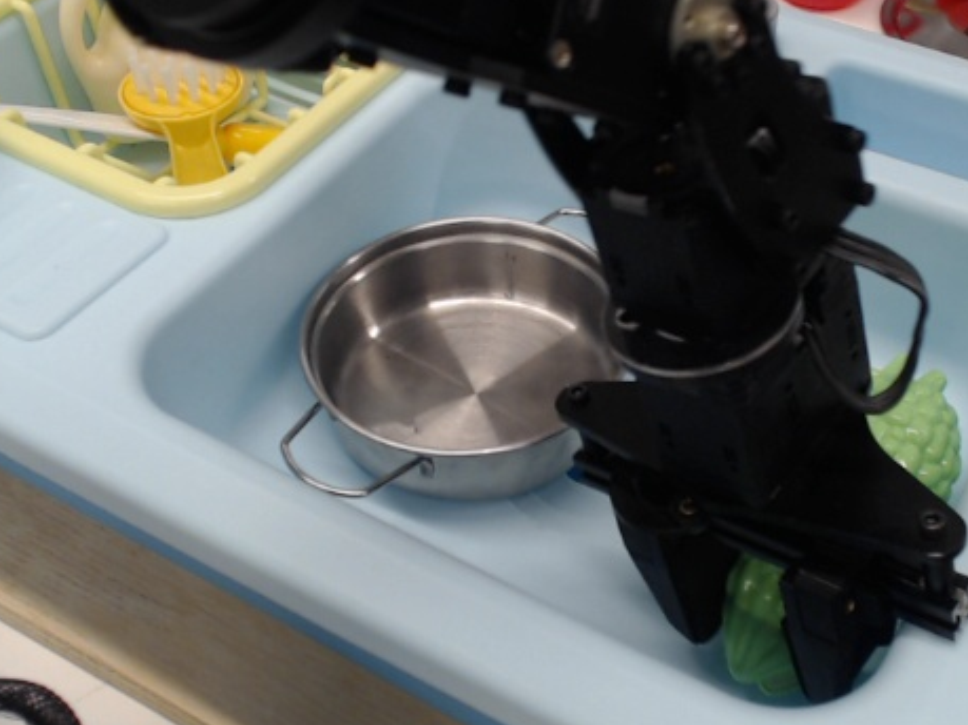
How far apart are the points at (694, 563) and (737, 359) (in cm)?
9.4
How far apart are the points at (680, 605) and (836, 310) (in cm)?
9.2
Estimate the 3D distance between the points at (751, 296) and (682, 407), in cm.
3.3
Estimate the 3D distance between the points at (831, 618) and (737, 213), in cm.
10.2
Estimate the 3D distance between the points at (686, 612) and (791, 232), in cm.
12.7
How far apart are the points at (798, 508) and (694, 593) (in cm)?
6.4
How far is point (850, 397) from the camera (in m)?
0.286
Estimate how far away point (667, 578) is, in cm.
31.0
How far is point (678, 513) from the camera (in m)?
0.305
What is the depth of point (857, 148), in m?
0.240
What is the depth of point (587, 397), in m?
0.310
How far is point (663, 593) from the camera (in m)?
0.318
